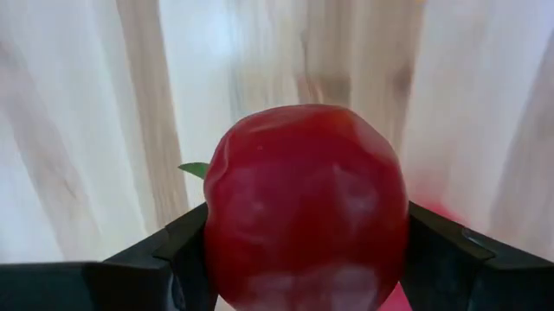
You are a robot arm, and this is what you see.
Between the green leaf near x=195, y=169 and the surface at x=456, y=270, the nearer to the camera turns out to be the surface at x=456, y=270.
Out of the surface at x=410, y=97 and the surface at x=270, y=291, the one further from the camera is the surface at x=410, y=97.
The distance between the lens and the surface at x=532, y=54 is 193mm.
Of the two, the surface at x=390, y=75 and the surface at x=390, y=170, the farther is the surface at x=390, y=75.
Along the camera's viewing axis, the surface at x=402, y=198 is 77mm out.
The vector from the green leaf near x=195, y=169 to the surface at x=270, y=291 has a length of 175mm.
